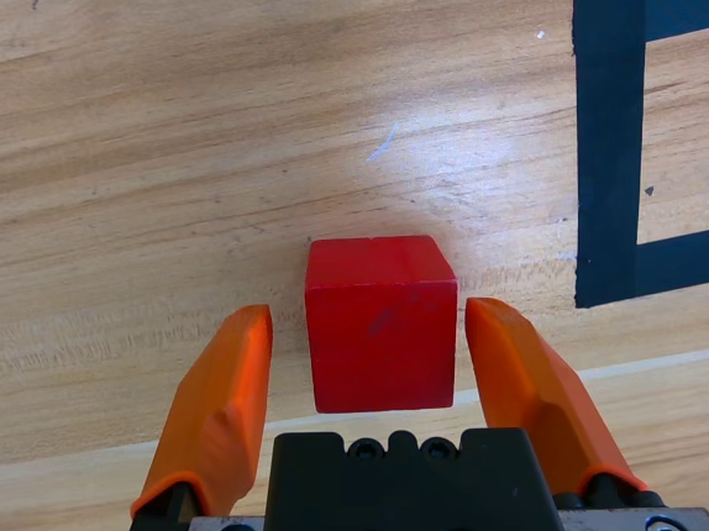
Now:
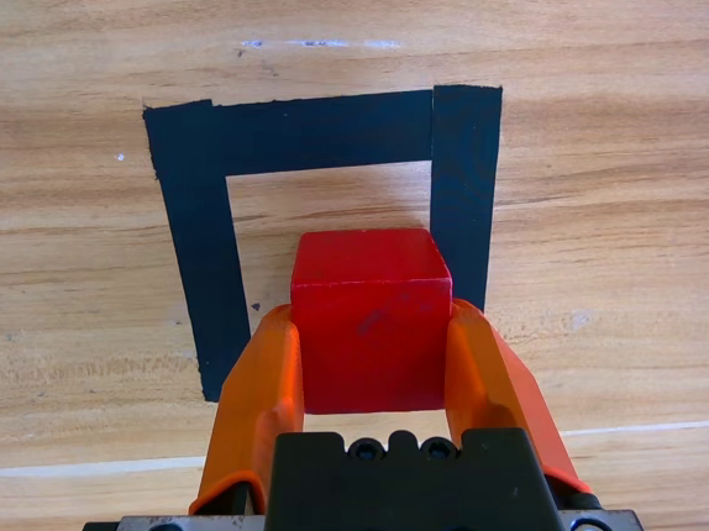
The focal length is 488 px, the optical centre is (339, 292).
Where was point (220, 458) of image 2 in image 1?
on the gripper
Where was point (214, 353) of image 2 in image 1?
[595, 251]
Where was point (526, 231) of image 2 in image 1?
out of view
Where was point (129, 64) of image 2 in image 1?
out of view
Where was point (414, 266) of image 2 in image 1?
moved
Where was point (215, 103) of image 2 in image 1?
out of view
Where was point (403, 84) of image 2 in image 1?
out of view
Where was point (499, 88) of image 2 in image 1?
out of view
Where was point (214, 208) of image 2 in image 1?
[626, 81]
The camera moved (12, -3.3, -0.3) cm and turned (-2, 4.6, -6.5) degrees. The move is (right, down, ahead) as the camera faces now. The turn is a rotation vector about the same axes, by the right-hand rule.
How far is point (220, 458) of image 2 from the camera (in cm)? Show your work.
Same point in image 1: it moves with the camera, so can't triangulate
Depth ≈ 9.1 cm
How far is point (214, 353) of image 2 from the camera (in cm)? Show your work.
Same point in image 1: (595, 251)
Lens distortion: small
With the camera's turn undone = (595, 251) rotated by (2, -4.6, 6.5) degrees = (551, 262)
Parallax in x = 551 - 214 = 337 px
Pixels from centre = 551 - 339 = 212 px
Depth = (focal length * move right - pixels from centre * move ahead) / parallax = (488 * 12 - 212 * (-0.3)) / 337 = (5856 - (-63.6)) / 337 = 5919.6 / 337 = 17.6 cm
